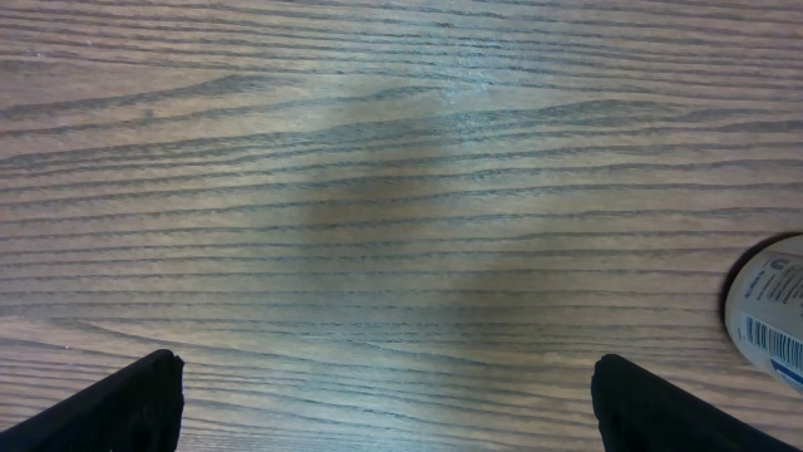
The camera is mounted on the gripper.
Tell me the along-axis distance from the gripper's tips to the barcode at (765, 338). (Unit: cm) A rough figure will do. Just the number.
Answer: 6
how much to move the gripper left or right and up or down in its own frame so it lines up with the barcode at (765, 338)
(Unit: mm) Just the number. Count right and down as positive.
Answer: 147, 38
